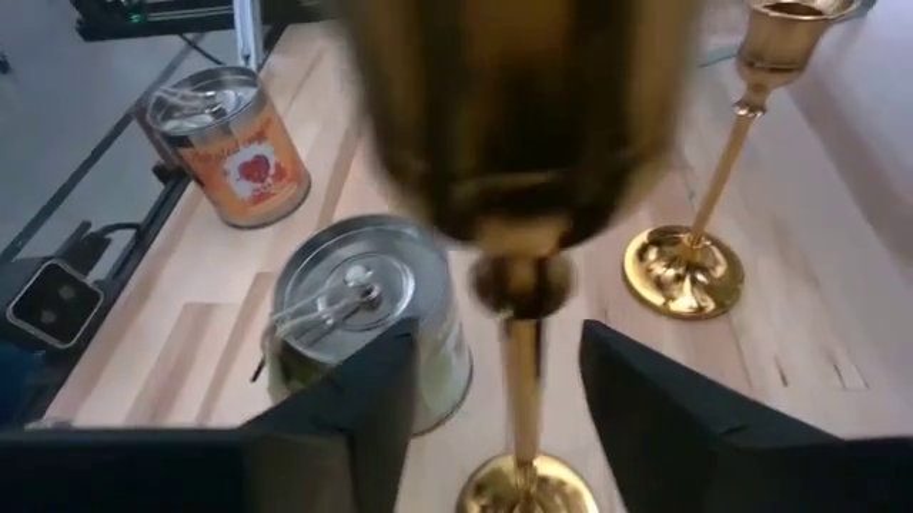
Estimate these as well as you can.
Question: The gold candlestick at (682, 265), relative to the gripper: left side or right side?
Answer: Right for the gold candlestick at (682, 265).

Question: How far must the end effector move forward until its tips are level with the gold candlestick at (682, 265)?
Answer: 16 centimeters in the pointing direction.

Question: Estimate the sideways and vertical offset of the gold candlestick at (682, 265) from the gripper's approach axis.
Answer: It's 12 centimeters right and 4 centimeters down.

